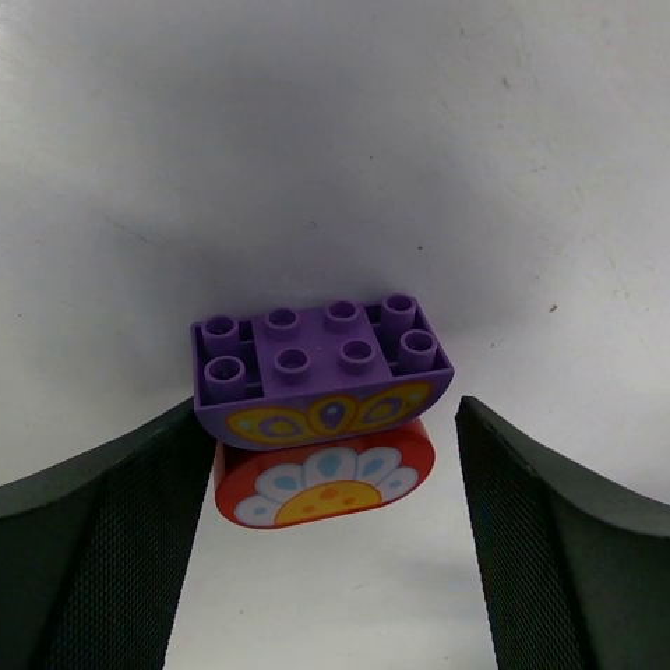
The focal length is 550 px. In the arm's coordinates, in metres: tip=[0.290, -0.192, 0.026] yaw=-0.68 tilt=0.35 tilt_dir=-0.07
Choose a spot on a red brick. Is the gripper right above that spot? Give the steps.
Red brick: pixel (324, 483)
Going straight down, the gripper lands at: (335, 403)
Error right in the picture ~ -0.006 m
Error up in the picture ~ -0.014 m
Picture right, in the arm's axes = (cos(yaw), sin(yaw)) = (cos(-0.68), sin(-0.68)) = (0.778, -0.629)
Picture up, in the arm's axes = (-sin(yaw), cos(yaw)) = (0.629, 0.778)
Move = error right * picture right + error up * picture up = -0.006 * (0.778, -0.629) + (-0.014) * (0.629, 0.778) = (-0.013, -0.007) m
Goal = tip + move = (0.290, -0.192) + (-0.013, -0.007) = (0.277, -0.199) m
Distance to move = sqrt((-0.013)**2 + (-0.007)**2) = 0.015 m
Lined up (within 0.02 m)? 0.015 < 0.02, so yes
